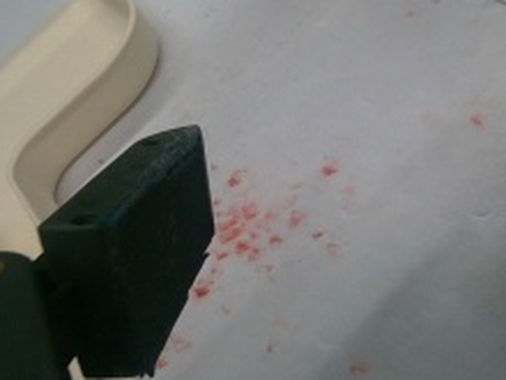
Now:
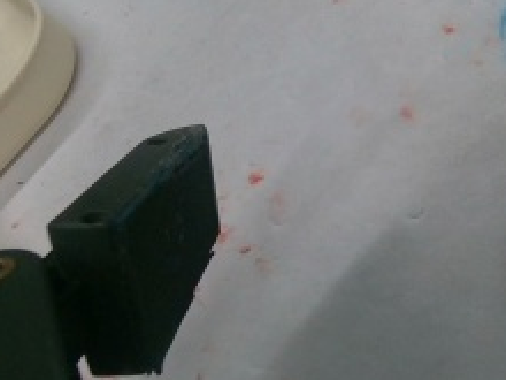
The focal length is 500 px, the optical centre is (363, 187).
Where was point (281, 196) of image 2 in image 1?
[353, 188]
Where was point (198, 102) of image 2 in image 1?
[275, 98]
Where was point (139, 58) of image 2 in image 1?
[218, 55]
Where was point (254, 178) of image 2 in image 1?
[327, 170]
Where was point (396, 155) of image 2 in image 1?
[465, 158]
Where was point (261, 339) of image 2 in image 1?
[330, 317]
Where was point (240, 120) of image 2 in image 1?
[315, 117]
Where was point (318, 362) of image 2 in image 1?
[386, 341]
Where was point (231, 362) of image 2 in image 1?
[301, 336]
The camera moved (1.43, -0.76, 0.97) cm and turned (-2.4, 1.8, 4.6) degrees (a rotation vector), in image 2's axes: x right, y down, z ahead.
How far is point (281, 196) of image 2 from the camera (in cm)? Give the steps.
Same point in image 1: (353, 188)
Lens distortion: small
With the camera's turn undone = (353, 188) rotated by (2.4, -1.8, -4.6) degrees = (337, 168)
Shift in x = 337 - 281 = 56 px
Pixels from centre = 337 - 363 = -26 px
Depth = (focal length · move right - pixels from centre · move ahead) / shift = (500 · 1.43 - (-26) · 0.97) / 56 = (715 - (-25.22)) / 56 = 740.22 / 56 = 13.2 cm
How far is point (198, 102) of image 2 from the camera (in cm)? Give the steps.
Same point in image 1: (275, 98)
Lens distortion: small
With the camera's turn undone = (275, 98) rotated by (2.4, -1.8, -4.6) degrees = (250, 84)
Shift in x = 250 - 198 = 52 px
Pixels from centre = 250 - 363 = -113 px
Depth = (focal length · move right - pixels from centre · move ahead) / shift = (500 · 1.43 - (-113) · 0.97) / 52 = (715 - (-109.61)) / 52 = 824.61 / 52 = 15.9 cm
